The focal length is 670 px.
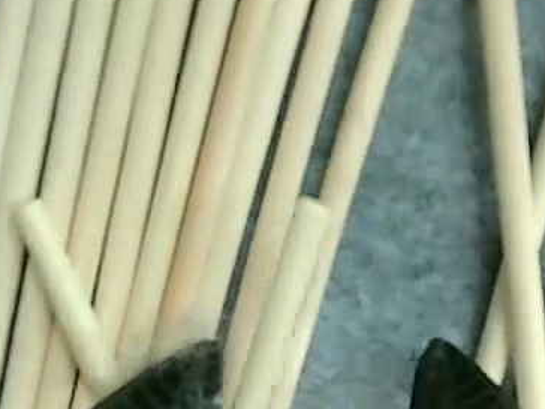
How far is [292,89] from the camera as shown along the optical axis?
0.402 ft

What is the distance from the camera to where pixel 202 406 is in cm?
12.1

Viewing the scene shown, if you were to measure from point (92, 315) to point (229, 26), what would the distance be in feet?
0.189

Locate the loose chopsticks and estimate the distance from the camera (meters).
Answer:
[216, 107], 0.120 meters

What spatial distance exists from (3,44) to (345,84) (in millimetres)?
59

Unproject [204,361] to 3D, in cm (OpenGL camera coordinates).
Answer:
(-1.3, -2.9, -12.4)

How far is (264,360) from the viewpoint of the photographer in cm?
12.5

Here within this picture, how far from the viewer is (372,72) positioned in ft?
0.393

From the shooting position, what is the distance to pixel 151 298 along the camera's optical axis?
12.5 cm

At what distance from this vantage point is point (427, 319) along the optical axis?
5.21 inches

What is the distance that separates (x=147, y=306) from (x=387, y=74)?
6.1 cm

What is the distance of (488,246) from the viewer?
130mm

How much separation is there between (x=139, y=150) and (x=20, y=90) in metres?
0.022

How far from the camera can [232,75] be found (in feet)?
0.390

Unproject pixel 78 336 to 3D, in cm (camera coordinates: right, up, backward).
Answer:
(-3.5, -2.4, -12.2)
